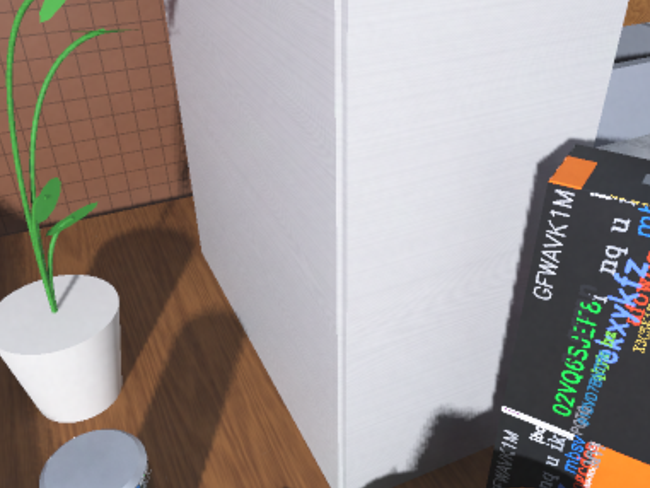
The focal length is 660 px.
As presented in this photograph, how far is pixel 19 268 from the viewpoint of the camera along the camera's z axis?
81.0cm

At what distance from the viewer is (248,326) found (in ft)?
2.24

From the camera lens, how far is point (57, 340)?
0.55 m

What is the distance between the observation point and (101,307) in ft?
1.91

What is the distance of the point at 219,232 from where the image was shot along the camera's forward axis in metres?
0.70

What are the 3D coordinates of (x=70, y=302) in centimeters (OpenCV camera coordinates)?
(-22.8, 5.3, 59.0)

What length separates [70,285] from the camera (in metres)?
0.61

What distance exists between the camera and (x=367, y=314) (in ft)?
1.38

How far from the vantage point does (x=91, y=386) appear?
1.912 feet

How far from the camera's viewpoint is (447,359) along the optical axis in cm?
48.0
